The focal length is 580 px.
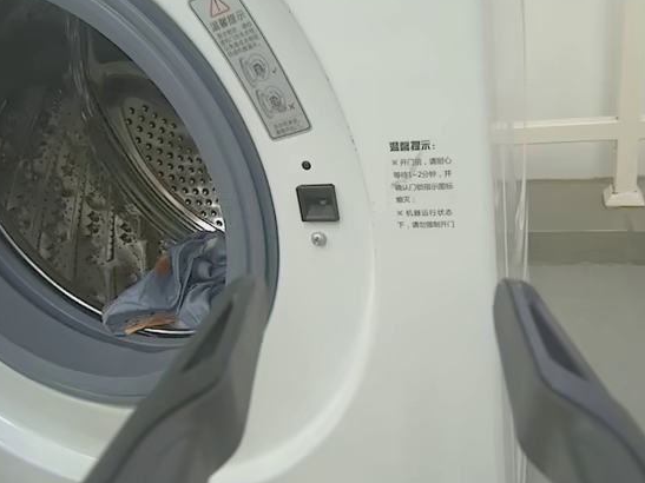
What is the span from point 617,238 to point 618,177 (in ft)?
0.411

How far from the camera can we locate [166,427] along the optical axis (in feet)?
0.242

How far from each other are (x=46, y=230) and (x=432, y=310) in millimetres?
449

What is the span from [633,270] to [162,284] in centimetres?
82.4

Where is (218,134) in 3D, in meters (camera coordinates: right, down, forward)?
(-0.056, -0.058, 0.318)

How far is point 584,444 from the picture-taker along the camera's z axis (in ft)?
0.235

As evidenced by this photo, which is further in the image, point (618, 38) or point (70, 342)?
point (618, 38)

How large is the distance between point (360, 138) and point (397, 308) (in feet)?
0.321

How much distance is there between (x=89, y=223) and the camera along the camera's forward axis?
0.685 m

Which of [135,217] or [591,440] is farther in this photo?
[135,217]

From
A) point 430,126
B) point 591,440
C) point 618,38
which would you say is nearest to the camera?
point 591,440

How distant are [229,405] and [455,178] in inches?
8.12

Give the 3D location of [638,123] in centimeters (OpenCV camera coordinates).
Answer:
(55.6, -20.4, 95.1)

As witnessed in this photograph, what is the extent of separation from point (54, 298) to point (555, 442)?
53.2 centimetres

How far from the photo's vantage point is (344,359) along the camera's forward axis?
0.362m

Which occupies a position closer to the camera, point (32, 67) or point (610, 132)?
point (32, 67)

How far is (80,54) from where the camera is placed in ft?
2.231

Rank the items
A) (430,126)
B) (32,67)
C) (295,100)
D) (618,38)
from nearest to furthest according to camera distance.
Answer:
1. (430,126)
2. (295,100)
3. (32,67)
4. (618,38)

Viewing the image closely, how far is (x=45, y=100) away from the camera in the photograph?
2.177 feet

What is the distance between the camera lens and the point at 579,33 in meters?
0.920

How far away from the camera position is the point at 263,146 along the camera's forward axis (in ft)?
1.030

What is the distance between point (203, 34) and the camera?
0.963 ft

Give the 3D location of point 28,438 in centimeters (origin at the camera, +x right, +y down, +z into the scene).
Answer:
(-25.3, 17.2, 52.4)
